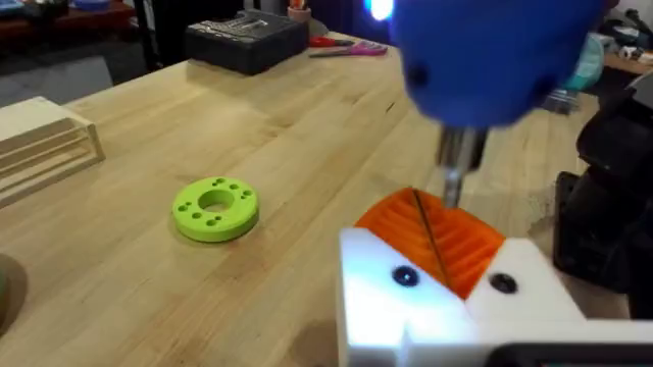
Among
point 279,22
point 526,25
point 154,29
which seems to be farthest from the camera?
point 154,29

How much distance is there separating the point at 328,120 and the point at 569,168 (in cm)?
37.3

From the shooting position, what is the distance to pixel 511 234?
1.405ft

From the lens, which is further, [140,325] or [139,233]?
[139,233]

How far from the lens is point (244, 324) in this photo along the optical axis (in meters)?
0.310

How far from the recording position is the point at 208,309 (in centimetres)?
31.8

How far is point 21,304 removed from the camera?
1.007 feet

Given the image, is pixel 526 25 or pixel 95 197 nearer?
pixel 526 25

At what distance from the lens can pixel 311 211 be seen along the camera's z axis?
428 mm

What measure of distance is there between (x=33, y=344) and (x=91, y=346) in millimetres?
43

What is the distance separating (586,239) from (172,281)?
0.431 metres

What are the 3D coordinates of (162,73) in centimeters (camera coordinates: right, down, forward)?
(-30.0, -21.2, 69.4)

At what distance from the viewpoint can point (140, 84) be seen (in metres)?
0.650

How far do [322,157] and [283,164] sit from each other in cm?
5.9

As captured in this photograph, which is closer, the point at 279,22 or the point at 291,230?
the point at 291,230

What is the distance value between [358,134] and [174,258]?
1.098 ft

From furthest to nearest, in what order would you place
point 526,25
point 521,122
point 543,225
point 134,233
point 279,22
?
point 279,22 > point 521,122 > point 543,225 > point 134,233 > point 526,25

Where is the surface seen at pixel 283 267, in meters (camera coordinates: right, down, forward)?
(-0.039, 0.078, 0.360)

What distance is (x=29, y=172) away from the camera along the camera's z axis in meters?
0.424

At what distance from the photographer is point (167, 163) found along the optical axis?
1.567 feet

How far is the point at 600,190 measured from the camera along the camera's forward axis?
15.19 inches

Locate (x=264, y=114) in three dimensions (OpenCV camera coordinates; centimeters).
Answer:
(-9.5, -11.8, 60.2)

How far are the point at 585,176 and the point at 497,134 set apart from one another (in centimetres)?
22.9
